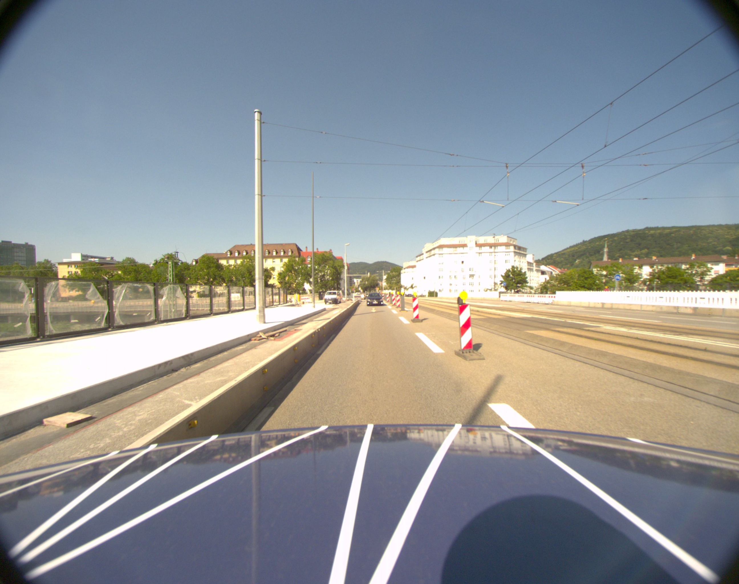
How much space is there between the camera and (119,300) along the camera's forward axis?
994cm

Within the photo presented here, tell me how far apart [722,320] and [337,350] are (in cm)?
2089

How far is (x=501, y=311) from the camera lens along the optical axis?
1669 centimetres

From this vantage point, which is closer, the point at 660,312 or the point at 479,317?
the point at 479,317

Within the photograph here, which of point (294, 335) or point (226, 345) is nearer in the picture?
point (226, 345)

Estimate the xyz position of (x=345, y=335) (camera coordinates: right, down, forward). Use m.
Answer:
(-1.00, 1.57, 10.01)

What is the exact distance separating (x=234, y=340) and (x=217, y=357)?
4.77 ft

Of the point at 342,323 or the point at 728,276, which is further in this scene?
the point at 728,276

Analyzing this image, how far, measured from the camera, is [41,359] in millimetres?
6040

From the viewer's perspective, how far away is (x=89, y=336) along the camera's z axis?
884cm

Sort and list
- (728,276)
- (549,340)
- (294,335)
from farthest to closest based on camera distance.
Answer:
(728,276) → (294,335) → (549,340)

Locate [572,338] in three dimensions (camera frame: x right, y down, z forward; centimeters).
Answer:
(577, 125, 743)

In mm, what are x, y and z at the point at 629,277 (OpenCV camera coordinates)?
(72792, -4928, 72972)

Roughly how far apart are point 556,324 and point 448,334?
483 cm

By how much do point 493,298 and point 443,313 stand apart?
3032 cm

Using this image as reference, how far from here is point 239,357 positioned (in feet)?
24.1

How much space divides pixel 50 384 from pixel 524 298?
3946 centimetres

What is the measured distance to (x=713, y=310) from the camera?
14865 mm

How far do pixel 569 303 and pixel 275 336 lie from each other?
2793 cm

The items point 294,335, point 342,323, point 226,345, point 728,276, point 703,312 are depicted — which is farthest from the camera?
point 728,276

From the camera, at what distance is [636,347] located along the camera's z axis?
6295 millimetres

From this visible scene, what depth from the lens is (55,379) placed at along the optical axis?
4.71m

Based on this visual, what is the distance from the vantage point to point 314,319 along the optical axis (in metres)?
17.4
